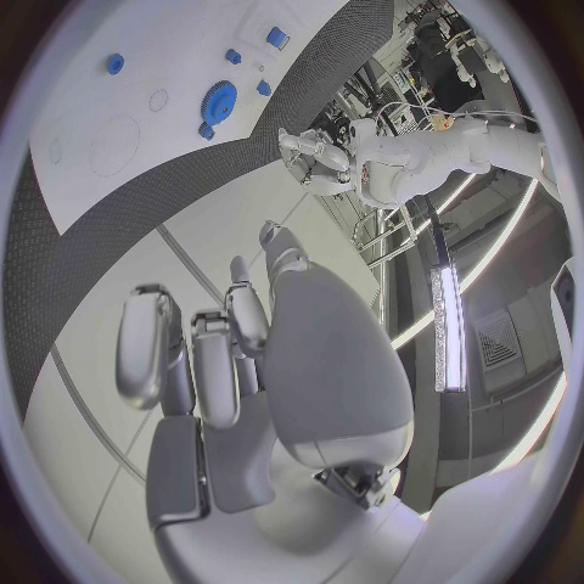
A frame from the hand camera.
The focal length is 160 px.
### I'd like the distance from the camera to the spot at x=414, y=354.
189.8 cm

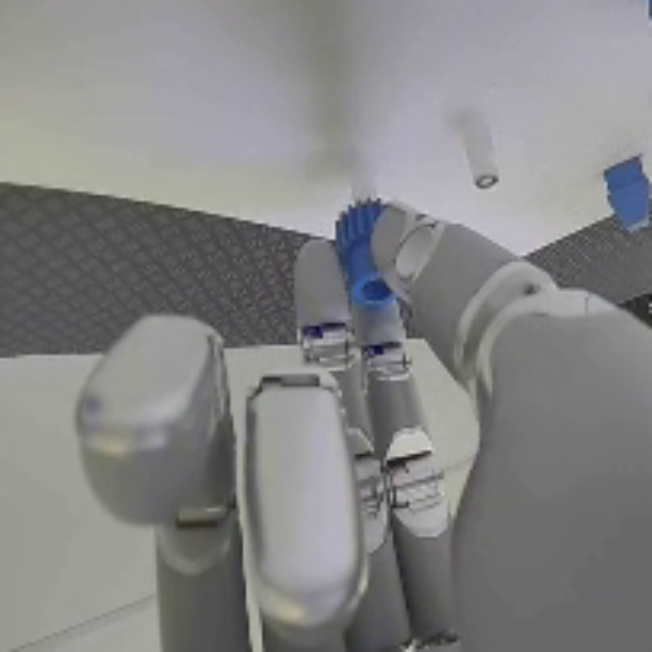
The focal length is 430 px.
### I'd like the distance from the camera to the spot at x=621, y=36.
9.2 cm

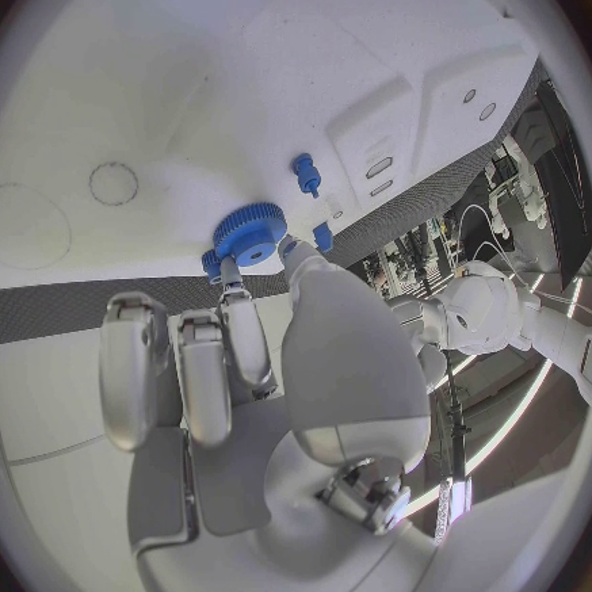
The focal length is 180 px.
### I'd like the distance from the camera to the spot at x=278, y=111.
6.5 cm

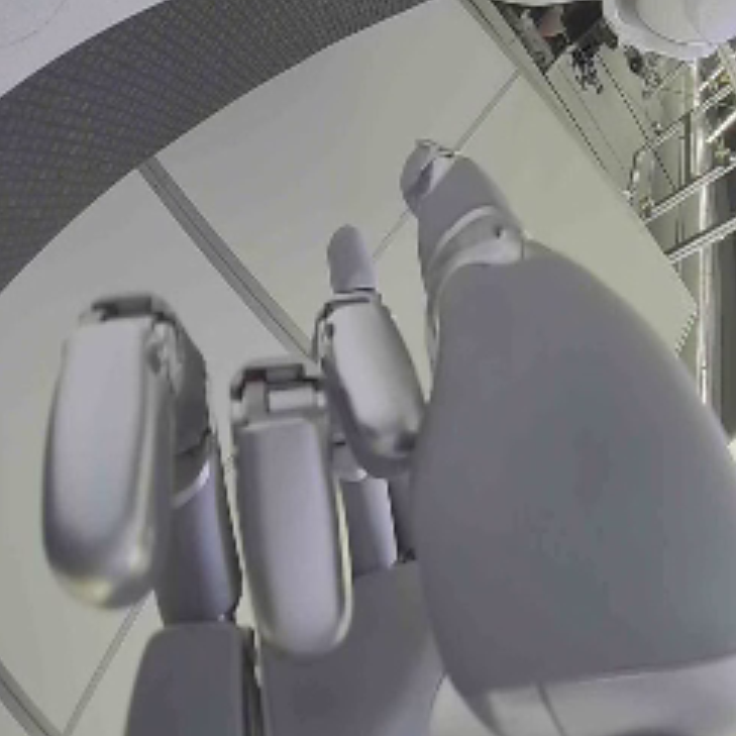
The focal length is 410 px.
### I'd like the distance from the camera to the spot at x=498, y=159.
115.6 cm

